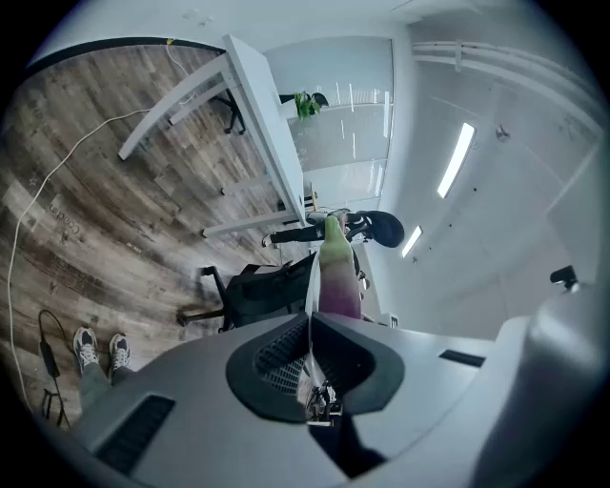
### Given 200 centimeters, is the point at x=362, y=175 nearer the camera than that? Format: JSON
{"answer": false}

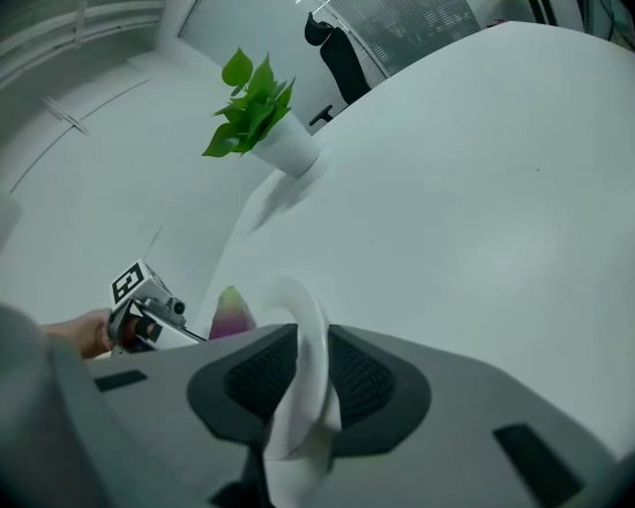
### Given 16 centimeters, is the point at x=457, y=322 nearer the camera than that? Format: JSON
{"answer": true}

